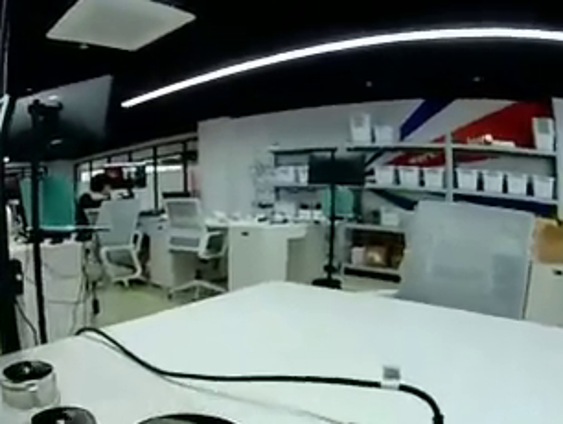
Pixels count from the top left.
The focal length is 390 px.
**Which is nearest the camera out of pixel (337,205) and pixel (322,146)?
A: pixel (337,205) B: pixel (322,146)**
A

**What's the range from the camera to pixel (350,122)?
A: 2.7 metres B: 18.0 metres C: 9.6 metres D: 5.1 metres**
D

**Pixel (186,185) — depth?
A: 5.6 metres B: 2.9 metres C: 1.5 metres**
A

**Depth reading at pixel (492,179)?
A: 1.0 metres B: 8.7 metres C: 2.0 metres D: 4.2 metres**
D

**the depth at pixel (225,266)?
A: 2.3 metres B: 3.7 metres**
B

